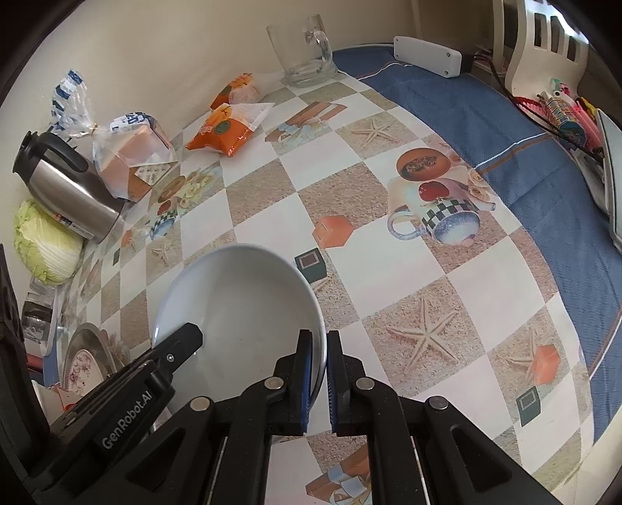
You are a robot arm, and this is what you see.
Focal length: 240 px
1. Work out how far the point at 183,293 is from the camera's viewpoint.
14.4cm.
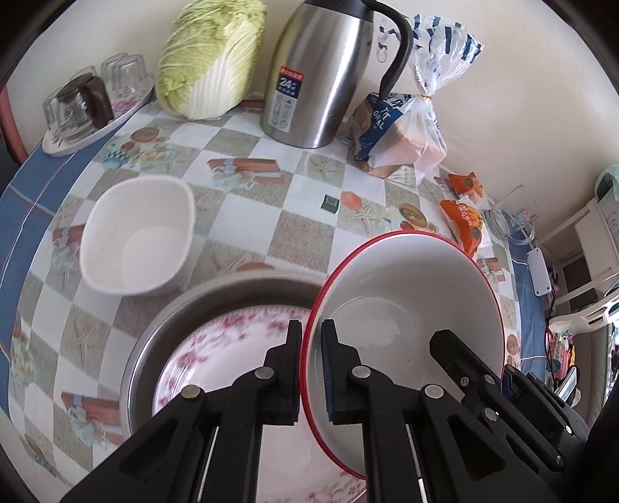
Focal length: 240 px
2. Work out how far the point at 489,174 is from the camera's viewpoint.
40.5cm.
